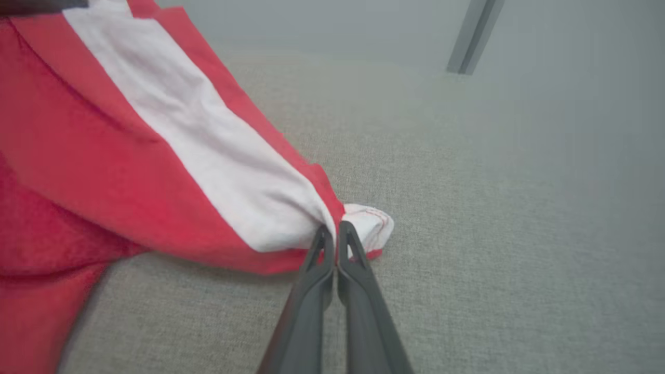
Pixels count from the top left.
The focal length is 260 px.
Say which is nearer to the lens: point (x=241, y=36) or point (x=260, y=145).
point (x=260, y=145)

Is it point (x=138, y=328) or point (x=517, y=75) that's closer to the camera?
point (x=138, y=328)

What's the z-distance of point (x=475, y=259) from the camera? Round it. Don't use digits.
fourteen centimetres

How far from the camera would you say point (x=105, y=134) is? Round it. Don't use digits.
thirteen centimetres

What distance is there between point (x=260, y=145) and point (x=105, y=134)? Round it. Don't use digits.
eight centimetres

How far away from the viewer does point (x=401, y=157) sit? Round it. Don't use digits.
nineteen centimetres

